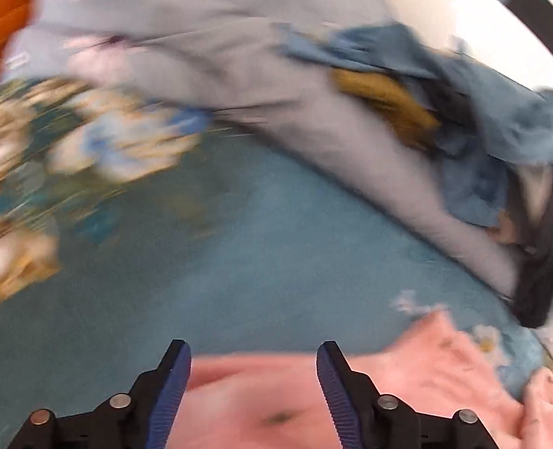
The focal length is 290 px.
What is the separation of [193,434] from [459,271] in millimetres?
357

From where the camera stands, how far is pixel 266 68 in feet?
0.937

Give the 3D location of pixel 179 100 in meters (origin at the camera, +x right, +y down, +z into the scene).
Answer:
(-0.115, -0.159, 0.320)

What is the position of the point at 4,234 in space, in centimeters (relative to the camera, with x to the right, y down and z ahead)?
(-25.0, -0.4, 17.8)

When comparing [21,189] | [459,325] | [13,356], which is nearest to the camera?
[13,356]

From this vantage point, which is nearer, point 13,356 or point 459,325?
point 13,356

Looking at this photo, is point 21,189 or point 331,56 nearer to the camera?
point 21,189

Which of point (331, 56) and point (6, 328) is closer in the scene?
point (6, 328)

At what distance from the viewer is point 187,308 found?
202 mm

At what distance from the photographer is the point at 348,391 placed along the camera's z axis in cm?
7.7

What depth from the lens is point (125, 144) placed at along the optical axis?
0.271m

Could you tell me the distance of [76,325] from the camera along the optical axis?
16.6 cm

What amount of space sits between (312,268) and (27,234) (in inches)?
10.52

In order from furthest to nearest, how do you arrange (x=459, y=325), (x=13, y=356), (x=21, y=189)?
(x=459, y=325)
(x=21, y=189)
(x=13, y=356)

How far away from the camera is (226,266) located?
0.756ft

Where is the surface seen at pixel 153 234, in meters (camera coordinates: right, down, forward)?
(-0.104, 0.006, 0.226)

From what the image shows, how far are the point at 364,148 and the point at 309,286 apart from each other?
0.162 metres

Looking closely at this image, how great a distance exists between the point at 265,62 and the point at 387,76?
0.144 m

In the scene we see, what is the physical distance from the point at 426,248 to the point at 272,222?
0.656ft

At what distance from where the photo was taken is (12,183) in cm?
20.4

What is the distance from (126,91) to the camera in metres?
0.316

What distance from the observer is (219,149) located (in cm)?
30.0

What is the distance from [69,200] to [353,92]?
320mm
